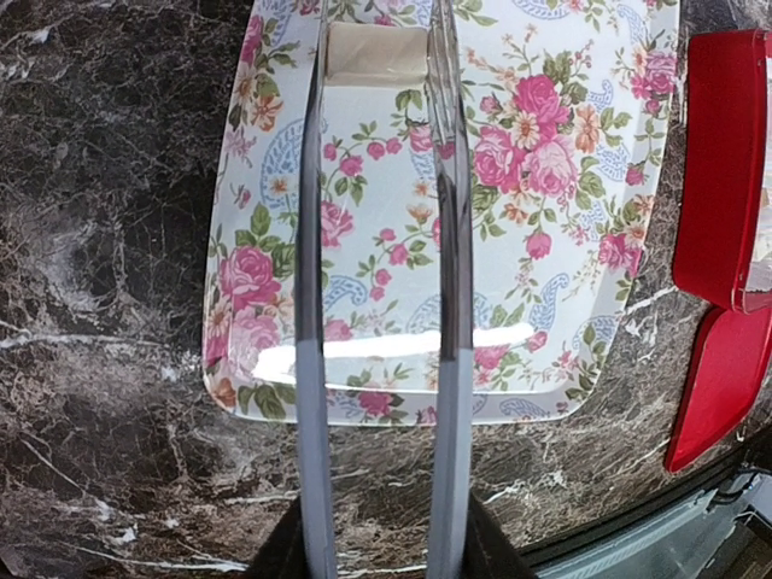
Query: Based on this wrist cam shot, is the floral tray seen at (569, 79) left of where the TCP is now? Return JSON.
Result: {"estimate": false}
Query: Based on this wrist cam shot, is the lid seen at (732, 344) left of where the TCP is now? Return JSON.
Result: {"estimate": false}
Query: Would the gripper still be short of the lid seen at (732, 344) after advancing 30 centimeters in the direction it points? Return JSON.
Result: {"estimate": false}
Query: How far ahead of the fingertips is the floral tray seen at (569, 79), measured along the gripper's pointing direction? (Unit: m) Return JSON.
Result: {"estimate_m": 0.134}
